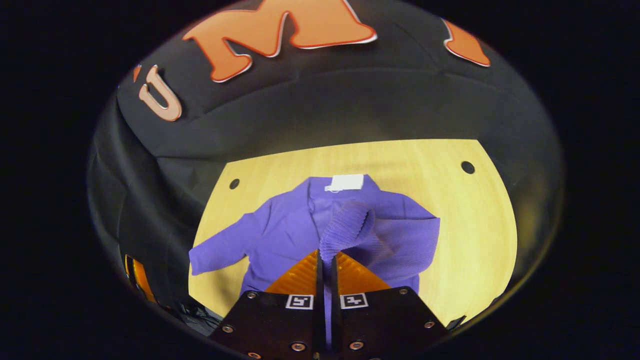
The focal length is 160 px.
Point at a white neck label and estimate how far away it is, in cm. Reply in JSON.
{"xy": [345, 182], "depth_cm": 44.6}
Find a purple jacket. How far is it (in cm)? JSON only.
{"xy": [295, 227], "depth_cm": 39.2}
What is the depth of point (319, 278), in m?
0.092
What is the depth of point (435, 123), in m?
0.370
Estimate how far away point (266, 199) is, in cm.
49.6
